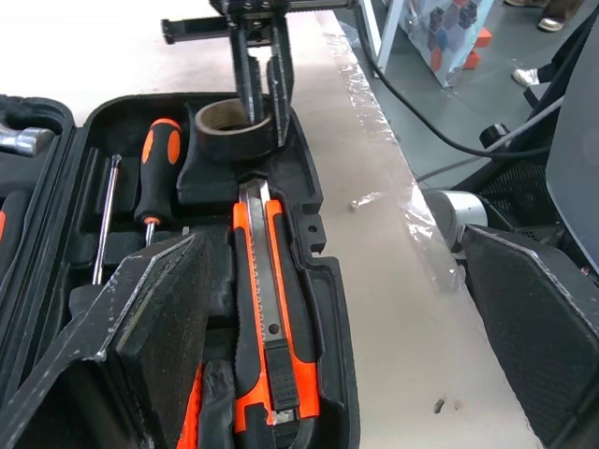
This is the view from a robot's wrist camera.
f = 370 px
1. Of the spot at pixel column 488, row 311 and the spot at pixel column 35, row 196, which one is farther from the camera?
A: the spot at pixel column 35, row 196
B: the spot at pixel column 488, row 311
A
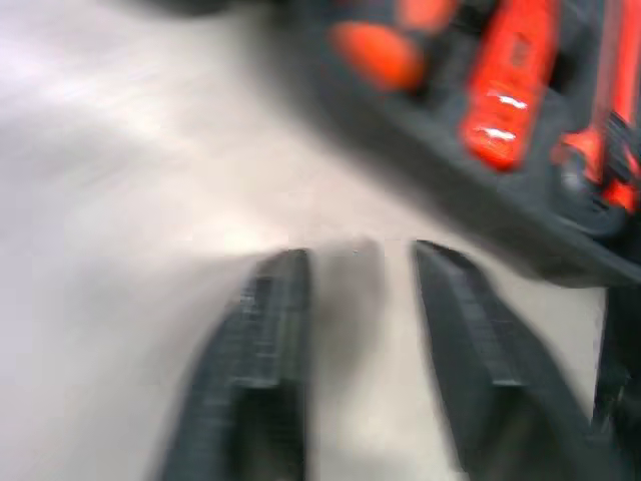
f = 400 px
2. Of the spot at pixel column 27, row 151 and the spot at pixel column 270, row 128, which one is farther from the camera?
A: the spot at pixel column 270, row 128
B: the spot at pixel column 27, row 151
A
